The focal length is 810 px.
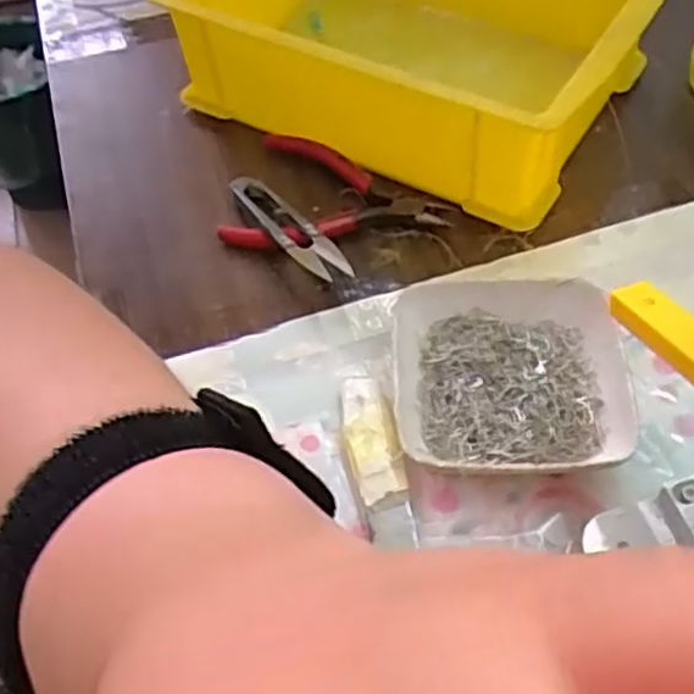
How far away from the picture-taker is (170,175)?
47.0cm

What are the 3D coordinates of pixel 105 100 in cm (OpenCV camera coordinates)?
(-15.3, -15.6, 52.0)

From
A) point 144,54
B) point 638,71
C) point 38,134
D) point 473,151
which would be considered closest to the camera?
point 473,151

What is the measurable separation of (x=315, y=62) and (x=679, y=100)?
0.748 ft

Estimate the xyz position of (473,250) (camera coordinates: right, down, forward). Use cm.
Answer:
(6.5, -5.0, 42.0)

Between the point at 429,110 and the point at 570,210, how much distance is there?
10.0cm

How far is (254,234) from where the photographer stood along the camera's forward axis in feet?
1.379

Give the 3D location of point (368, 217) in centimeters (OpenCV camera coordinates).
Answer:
(1.2, -6.8, 42.9)

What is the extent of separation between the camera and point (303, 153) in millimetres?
465

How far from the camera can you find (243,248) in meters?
0.425

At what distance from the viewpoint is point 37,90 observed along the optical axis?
49.09 inches

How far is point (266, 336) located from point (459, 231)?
0.116 m

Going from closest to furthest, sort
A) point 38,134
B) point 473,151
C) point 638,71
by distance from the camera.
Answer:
point 473,151 < point 638,71 < point 38,134

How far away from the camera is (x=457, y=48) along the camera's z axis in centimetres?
56.1

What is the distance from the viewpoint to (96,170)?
0.474 meters

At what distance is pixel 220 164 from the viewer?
0.472 m

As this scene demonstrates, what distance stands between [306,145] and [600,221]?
168 mm

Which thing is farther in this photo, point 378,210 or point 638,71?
point 638,71

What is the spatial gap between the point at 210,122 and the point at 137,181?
6.1 centimetres

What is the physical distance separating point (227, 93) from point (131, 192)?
0.081 metres

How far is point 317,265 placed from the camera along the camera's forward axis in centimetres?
38.9

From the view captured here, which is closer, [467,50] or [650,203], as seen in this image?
[650,203]

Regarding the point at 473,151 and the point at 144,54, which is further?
the point at 144,54
